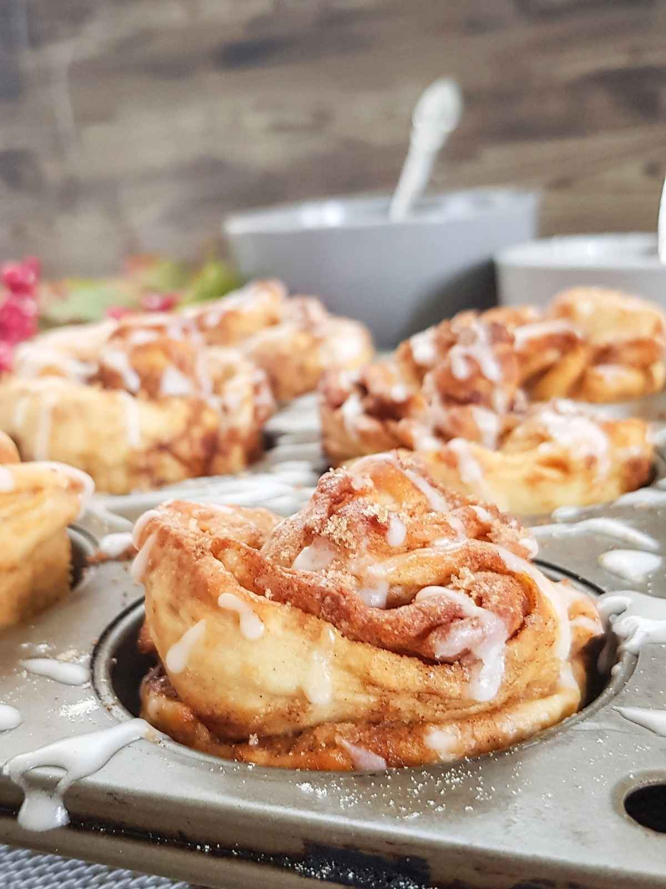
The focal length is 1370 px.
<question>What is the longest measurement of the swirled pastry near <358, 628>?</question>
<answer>The maximum extent of the swirled pastry near <358, 628> is roughly 0.08 meters.</answer>
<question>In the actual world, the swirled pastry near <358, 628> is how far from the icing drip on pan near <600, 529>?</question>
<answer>The distance separating the swirled pastry near <358, 628> and the icing drip on pan near <600, 529> is roughly 0.08 meters.</answer>
